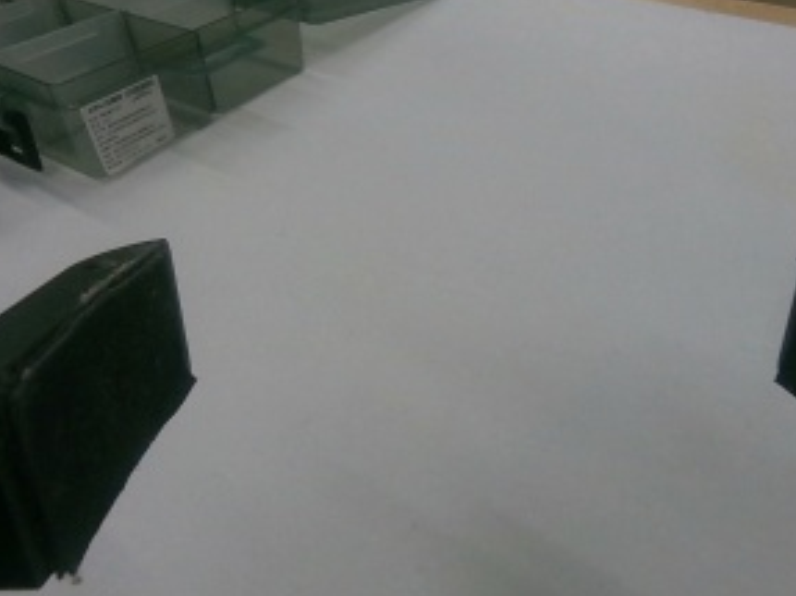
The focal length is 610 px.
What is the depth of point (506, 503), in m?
0.14
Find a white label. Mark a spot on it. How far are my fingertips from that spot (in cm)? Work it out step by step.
Where the fingertips would meet: at (487, 309), depth ≈ 11.2 cm
White label: at (128, 120), depth ≈ 23.5 cm
Ahead = object depth - fingertip depth = 23.5 - 11.2 = 12.3 cm
Right of the fingertips ≈ -13.1 cm
Down from the fingertips ≈ -6.7 cm
Straight-line distance = sqrt(ahead^2 + right^2 + down^2) = sqrt(12.3^2 + (-13.1)^2 + (-6.7)^2) = 19.2 cm
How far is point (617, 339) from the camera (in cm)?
18.0
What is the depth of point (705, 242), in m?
0.21
